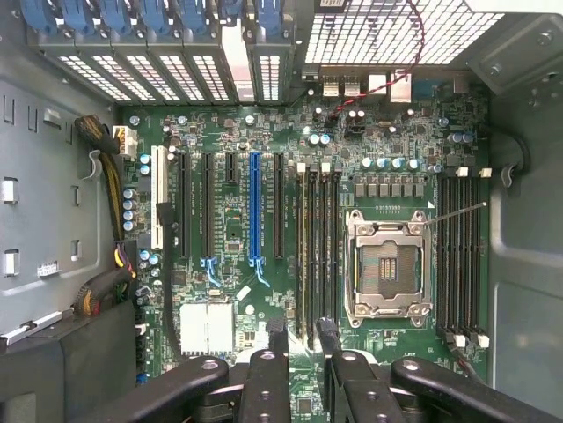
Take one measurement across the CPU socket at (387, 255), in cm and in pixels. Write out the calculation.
Physical size: about 8.3 cm
Edges: (387, 221), (388, 317)
Size in the image = sqrt((388 - 387)^2 + (317 - 221)^2) = 96 px
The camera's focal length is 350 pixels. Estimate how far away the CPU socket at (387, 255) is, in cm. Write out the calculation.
Distance = focal length * physical size / size in the image = 350 * 8.3 / 96 = 30.3 cm
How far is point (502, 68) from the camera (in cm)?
23.1
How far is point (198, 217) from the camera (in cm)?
30.1
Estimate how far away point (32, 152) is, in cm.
19.8
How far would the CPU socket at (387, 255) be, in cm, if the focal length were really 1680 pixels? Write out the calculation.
Distance = focal length * physical size / size in the image = 1680 * 8.3 / 96 = 145.3 cm
